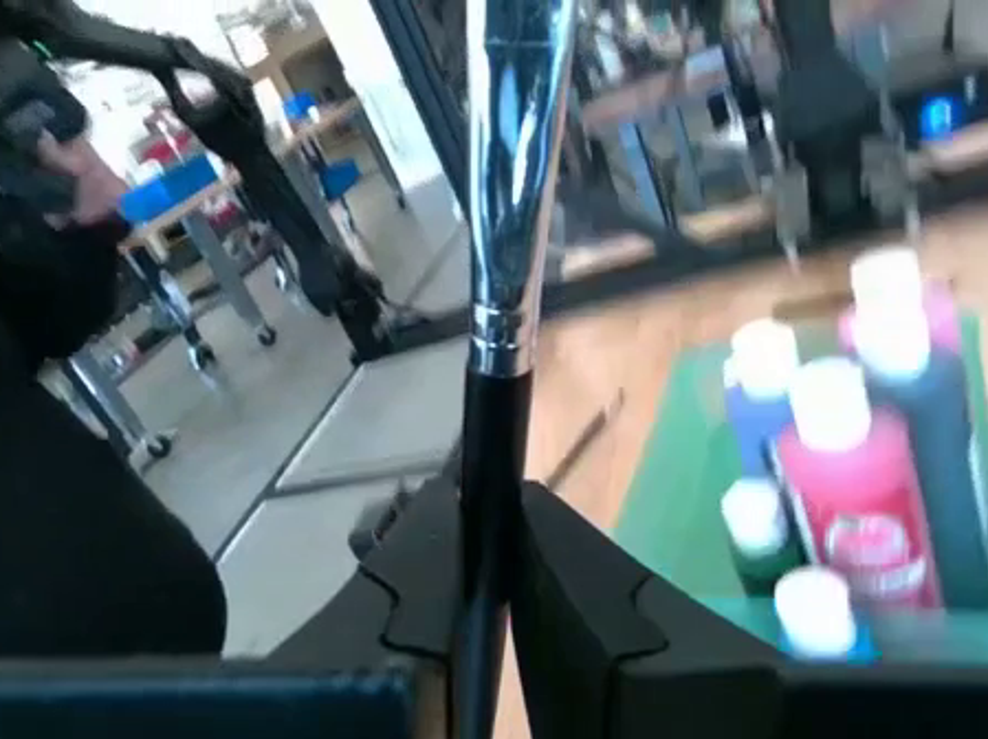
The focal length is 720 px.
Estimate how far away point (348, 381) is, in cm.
350.0
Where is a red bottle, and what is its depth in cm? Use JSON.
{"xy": [843, 451], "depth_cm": 28.8}
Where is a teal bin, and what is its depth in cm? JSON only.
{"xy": [672, 531], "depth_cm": 44.3}
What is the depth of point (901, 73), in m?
2.136
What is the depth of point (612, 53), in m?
2.101
